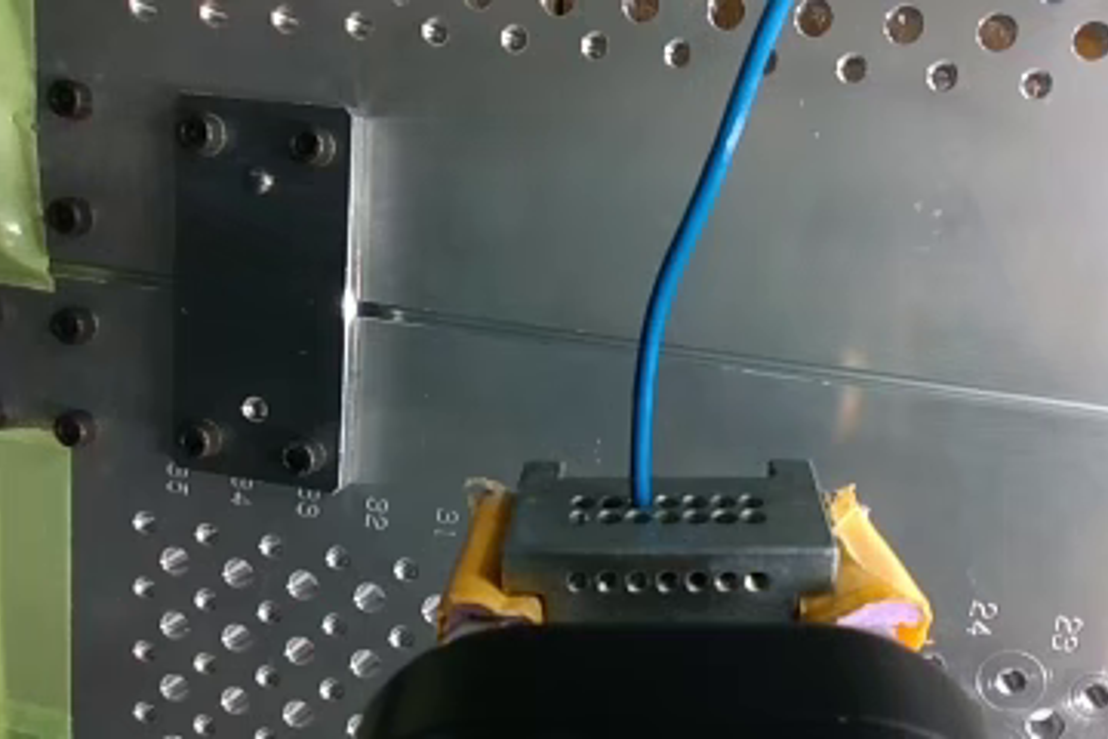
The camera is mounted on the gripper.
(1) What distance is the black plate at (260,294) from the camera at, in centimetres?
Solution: ~24.3 centimetres.
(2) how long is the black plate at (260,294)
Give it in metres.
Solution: ~0.098 metres.
